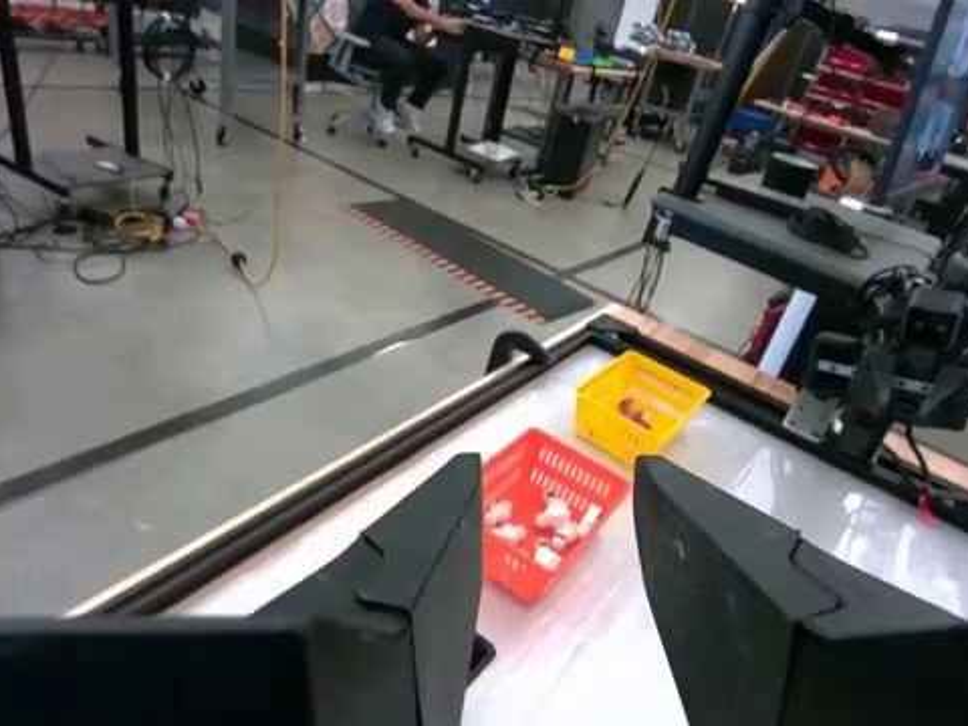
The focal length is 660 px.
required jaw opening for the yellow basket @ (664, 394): 11.6 cm
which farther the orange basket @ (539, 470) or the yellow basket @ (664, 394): The yellow basket
